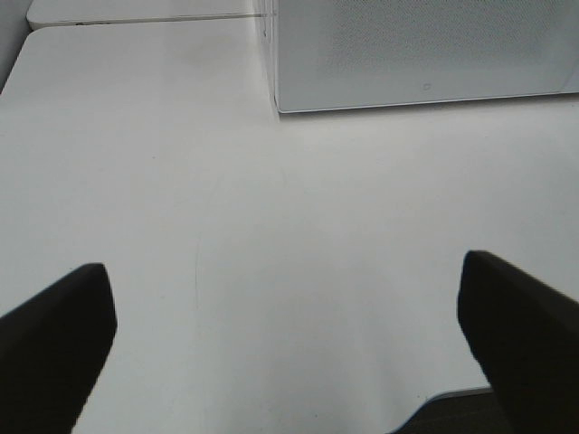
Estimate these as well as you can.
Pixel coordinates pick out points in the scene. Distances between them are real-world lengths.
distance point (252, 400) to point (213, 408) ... 2.9 centimetres
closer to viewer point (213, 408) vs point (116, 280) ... point (213, 408)
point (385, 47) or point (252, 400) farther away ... point (385, 47)
